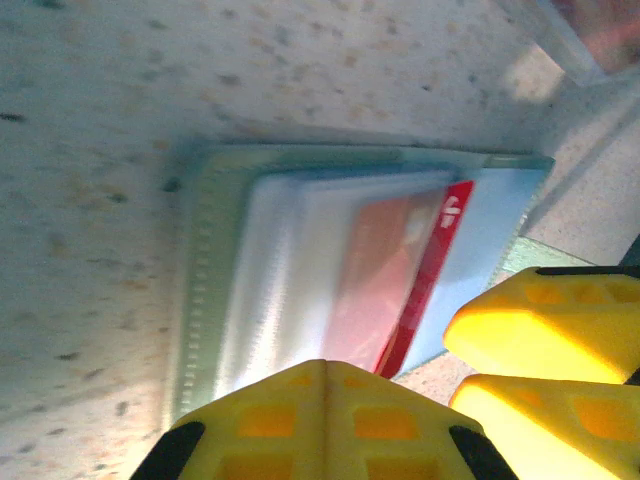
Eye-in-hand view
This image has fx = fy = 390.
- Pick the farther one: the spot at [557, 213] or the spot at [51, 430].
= spot at [557, 213]
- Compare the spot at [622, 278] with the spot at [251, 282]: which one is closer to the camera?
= spot at [251, 282]
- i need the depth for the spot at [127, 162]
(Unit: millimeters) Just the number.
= 62
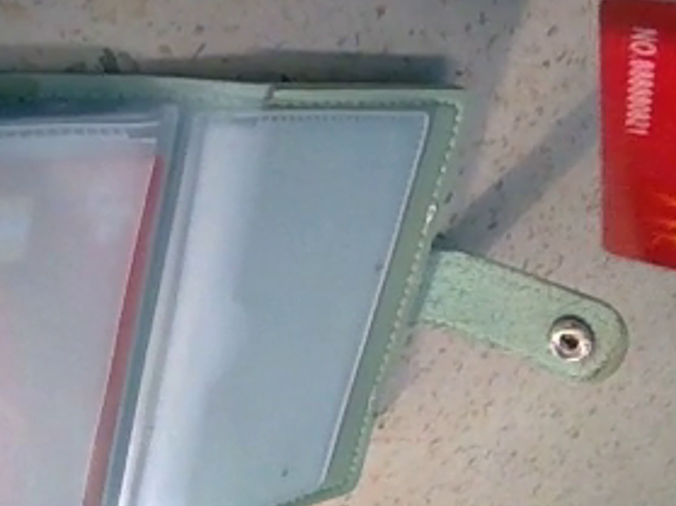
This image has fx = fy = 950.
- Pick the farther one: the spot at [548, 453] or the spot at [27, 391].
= spot at [548, 453]
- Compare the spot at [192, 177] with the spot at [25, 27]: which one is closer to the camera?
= spot at [25, 27]
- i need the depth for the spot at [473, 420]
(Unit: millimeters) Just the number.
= 288
